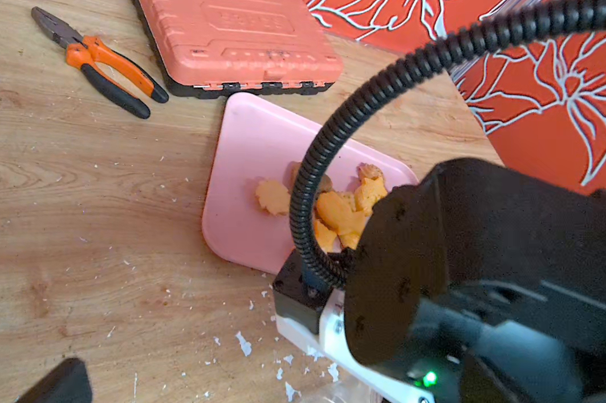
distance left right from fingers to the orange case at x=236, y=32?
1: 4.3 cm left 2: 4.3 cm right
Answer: 1
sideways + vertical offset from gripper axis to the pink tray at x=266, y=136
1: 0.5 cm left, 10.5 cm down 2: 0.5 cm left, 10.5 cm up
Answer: 1
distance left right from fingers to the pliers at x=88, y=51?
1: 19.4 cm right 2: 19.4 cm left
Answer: 2
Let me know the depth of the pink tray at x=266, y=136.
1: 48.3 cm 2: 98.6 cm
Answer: 1
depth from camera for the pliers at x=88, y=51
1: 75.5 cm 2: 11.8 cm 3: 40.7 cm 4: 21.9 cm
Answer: 3
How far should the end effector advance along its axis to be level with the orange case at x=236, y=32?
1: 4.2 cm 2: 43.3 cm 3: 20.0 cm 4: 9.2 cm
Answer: 2
